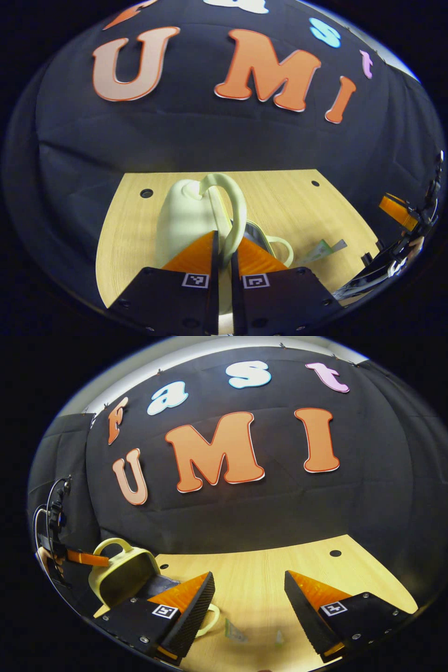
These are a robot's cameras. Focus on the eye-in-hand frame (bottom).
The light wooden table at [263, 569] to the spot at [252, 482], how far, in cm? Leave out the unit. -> 39
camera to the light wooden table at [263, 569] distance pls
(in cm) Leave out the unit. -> 52
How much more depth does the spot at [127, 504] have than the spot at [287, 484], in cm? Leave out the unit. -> 19
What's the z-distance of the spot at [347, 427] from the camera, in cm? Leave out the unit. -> 37
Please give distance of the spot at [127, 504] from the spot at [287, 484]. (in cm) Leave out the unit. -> 80
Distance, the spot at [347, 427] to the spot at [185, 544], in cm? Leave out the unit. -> 97
